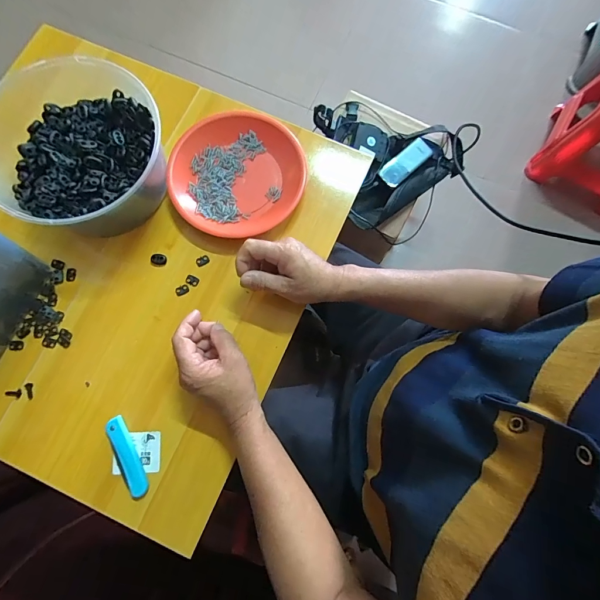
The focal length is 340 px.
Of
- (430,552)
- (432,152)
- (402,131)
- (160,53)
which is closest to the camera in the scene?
(430,552)

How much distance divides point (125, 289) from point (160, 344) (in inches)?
3.70

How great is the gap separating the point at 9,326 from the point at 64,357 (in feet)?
0.29

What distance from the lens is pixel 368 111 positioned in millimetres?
867

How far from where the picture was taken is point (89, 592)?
0.53 metres

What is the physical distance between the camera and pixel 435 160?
2.632ft

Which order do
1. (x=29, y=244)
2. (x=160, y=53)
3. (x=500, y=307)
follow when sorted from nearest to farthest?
(x=500, y=307)
(x=29, y=244)
(x=160, y=53)

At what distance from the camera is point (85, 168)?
1.439 ft

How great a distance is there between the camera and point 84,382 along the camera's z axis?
45.4cm

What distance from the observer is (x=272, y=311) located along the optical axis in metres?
0.47

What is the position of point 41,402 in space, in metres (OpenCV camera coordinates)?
(-0.339, 0.134, 0.450)

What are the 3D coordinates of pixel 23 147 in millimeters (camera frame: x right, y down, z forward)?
(-376, -207, 466)

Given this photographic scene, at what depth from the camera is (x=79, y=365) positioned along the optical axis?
1.504 ft

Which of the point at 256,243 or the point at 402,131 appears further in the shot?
the point at 402,131

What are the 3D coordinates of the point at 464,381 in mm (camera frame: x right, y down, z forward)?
(163, 81, 341)

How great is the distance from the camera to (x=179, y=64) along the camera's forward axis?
120.3 cm

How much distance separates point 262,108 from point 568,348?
3.957 feet

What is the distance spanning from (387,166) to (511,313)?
497mm

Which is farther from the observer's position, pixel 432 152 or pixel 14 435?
pixel 432 152

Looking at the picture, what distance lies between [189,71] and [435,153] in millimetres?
926

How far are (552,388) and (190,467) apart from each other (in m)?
0.40

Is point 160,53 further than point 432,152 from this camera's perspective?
Yes

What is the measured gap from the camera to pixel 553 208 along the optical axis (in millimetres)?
1132
